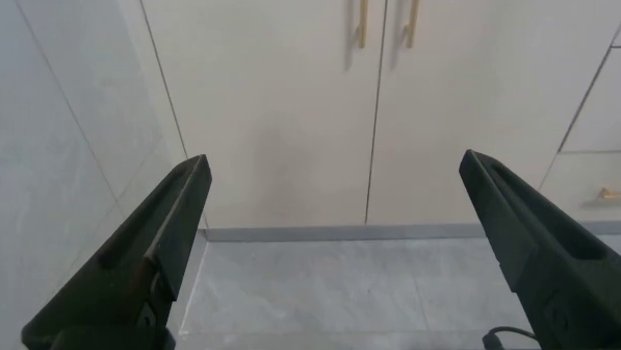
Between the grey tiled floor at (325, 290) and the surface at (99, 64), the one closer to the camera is the surface at (99, 64).
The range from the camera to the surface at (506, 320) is 734 mm.
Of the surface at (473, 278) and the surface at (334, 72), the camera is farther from the surface at (473, 278).
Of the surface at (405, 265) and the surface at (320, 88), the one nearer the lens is the surface at (320, 88).
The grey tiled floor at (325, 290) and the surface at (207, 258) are 305 mm apart.
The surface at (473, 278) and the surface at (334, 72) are 599 mm apart.
